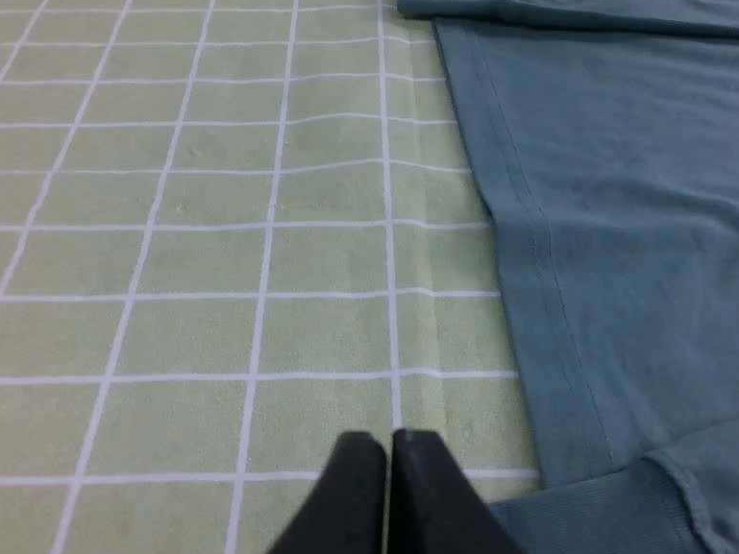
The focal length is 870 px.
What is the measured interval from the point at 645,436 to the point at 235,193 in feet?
0.638

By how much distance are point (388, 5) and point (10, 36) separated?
0.693ft

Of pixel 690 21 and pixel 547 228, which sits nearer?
pixel 547 228

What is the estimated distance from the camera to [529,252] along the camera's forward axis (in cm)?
34.0

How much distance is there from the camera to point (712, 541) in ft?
0.779

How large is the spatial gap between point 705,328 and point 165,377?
7.47 inches

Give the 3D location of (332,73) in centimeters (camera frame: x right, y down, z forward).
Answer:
(-1.9, -10.5, 44.7)

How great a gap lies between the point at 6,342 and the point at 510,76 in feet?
0.880

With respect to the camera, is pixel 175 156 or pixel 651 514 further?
pixel 175 156

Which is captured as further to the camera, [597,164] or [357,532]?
[597,164]

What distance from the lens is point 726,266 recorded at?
1.091ft

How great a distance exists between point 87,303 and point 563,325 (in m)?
0.174

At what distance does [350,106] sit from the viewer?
0.423m

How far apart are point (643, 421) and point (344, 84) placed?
23.9cm

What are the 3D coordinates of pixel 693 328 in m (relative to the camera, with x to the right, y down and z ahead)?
(0.115, 0.018, 0.309)

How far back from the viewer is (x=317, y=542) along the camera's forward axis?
85 millimetres

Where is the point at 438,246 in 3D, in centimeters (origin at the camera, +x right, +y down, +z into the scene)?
(2.8, -1.2, 34.5)

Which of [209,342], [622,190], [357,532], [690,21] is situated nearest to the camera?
[357,532]

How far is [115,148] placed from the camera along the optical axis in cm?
39.8

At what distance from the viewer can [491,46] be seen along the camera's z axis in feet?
1.508

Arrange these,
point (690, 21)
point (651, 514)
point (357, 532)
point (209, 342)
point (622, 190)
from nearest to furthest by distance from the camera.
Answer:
1. point (357, 532)
2. point (651, 514)
3. point (209, 342)
4. point (622, 190)
5. point (690, 21)

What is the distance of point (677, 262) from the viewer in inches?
13.18

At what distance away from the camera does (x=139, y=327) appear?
0.312 m
